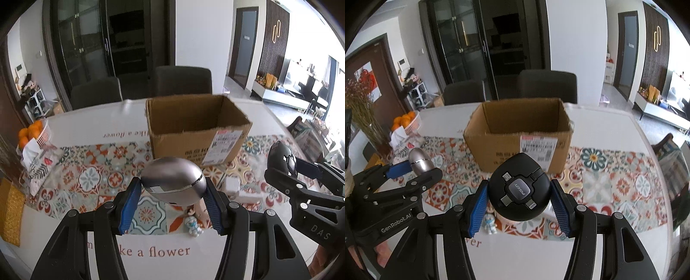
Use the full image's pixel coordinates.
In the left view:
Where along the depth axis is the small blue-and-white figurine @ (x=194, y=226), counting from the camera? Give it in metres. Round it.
0.25 metres
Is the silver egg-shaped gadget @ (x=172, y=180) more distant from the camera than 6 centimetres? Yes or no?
Yes
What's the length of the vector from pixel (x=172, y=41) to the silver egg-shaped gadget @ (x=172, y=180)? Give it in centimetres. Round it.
141 centimetres
